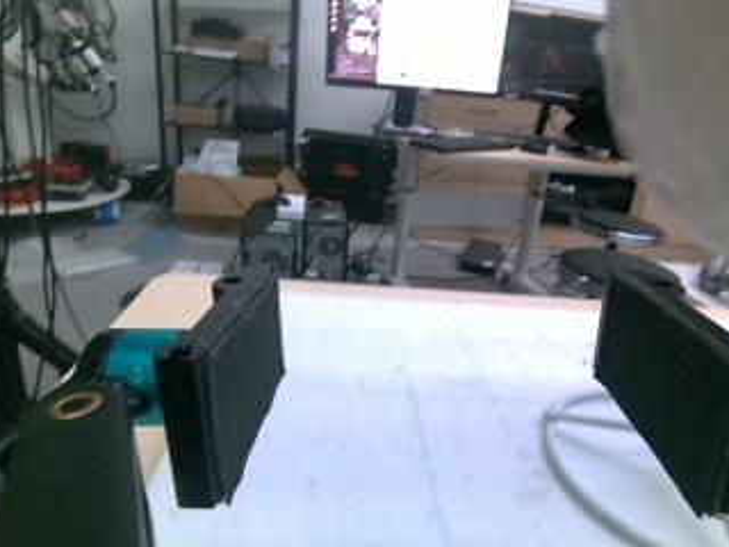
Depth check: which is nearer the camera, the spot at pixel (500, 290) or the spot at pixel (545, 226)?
the spot at pixel (500, 290)
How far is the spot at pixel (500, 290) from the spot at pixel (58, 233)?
about 2.03 m
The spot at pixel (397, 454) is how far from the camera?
about 0.27 m
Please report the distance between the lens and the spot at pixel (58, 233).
about 2.34 m
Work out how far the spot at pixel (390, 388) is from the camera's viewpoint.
about 0.32 m
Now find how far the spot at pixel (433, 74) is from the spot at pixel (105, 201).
about 1.70 m
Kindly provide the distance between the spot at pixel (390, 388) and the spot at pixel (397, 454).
about 0.06 m
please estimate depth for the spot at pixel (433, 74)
about 1.69 m
